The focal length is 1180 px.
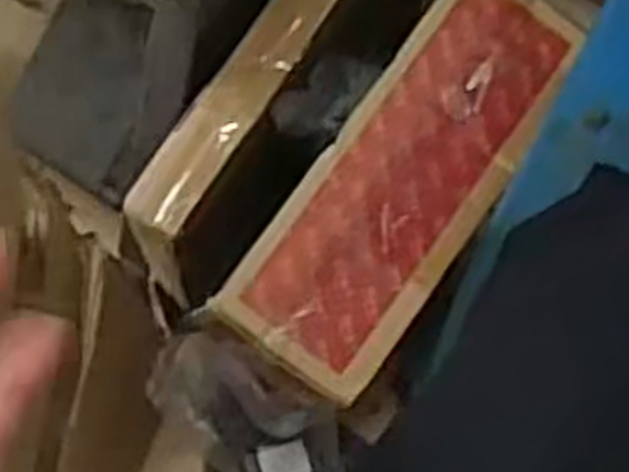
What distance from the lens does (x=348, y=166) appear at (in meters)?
0.806

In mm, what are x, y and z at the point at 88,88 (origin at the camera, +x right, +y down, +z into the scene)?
(-197, -129, 1040)

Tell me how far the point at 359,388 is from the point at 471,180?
16.7 centimetres

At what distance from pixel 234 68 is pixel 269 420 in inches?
10.76

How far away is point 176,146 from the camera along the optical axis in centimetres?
80.8

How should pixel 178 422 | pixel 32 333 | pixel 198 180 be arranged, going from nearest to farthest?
pixel 32 333 → pixel 198 180 → pixel 178 422

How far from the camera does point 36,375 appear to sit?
345mm

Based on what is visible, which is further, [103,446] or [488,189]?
[103,446]

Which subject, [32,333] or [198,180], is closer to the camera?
[32,333]

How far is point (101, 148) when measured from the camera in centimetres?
103.5

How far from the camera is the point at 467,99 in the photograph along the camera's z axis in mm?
824

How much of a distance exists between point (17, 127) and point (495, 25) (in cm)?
45.1

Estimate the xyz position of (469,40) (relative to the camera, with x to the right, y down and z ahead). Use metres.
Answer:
(0.109, -0.138, 0.833)

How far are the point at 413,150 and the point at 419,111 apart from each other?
28mm

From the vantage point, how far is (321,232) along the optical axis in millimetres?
799

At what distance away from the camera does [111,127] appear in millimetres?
1031

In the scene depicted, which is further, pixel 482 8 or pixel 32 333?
pixel 482 8

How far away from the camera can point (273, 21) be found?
0.842 m

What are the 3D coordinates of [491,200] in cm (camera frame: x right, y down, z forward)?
(12.3, -2.4, 81.4)

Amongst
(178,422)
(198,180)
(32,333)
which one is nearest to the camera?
(32,333)

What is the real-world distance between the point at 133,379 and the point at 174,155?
11.59 inches

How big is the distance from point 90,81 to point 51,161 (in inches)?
3.09

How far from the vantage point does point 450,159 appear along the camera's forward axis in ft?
2.709
